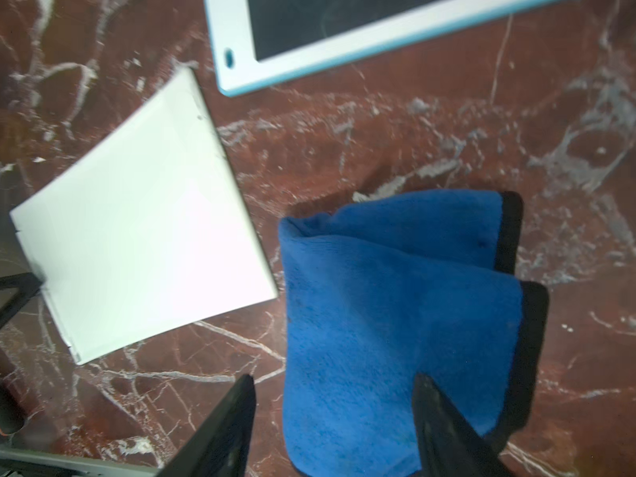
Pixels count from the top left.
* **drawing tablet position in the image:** [338, 24]
